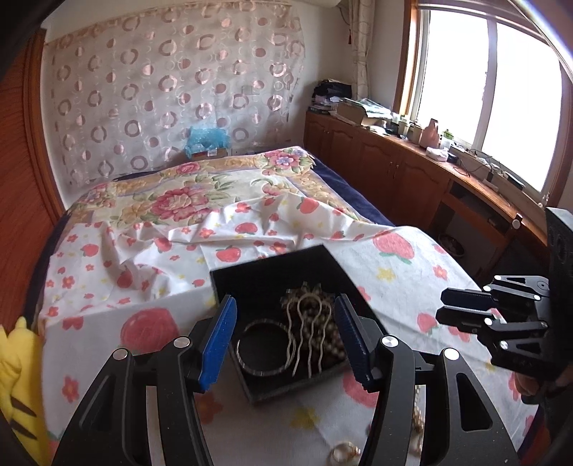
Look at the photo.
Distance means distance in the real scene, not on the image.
<question>How far is it from the spot at pixel (360, 378) over to the spot at pixel (220, 284)?</question>
<answer>0.168 m</answer>
<question>How far back from the lens is the spot at pixel (220, 284)?</question>
<answer>0.208 m</answer>
<question>I need to know which is nearer the camera, the spot at pixel (215, 119) or the spot at pixel (247, 316).</question>
<answer>The spot at pixel (247, 316)</answer>
<question>Guess how far the spot at pixel (403, 176) is from the lens.</question>
<answer>1.231 m</answer>
<question>From the camera, how far is the spot at pixel (250, 182)?</question>
<answer>1.045 m</answer>
<question>Which of the two, the spot at pixel (452, 130) or the spot at pixel (360, 378), is further from the camera?</question>
<answer>The spot at pixel (452, 130)</answer>
<question>The spot at pixel (215, 119) from the spot at pixel (403, 176), distance?</question>
<answer>1.552 m</answer>
